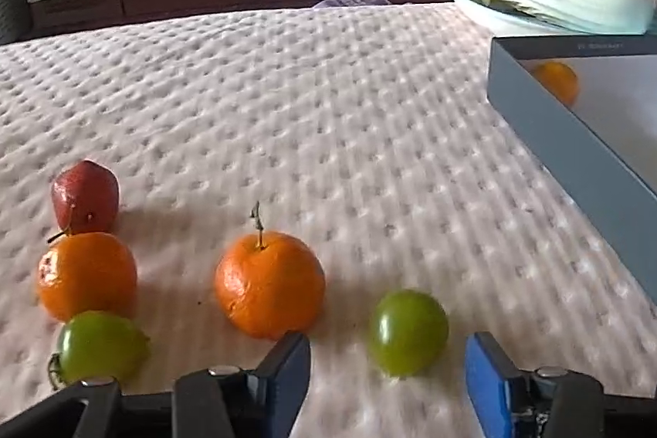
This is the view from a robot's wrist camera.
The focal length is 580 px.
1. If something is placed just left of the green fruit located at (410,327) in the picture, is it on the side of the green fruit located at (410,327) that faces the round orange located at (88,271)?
Yes
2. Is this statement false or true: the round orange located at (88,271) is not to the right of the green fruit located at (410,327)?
True
